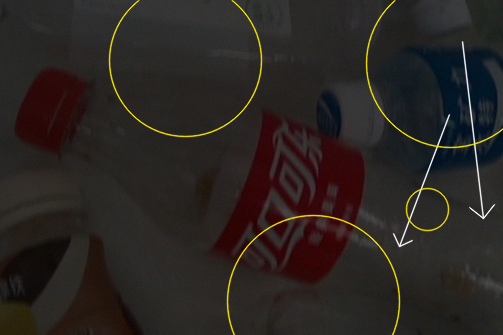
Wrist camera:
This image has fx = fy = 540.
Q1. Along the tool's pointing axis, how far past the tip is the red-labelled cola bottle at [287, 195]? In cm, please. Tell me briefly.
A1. 9.8 cm in the pointing direction.

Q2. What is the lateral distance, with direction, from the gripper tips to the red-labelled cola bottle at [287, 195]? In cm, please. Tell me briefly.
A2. Looks like 0.7 cm left.

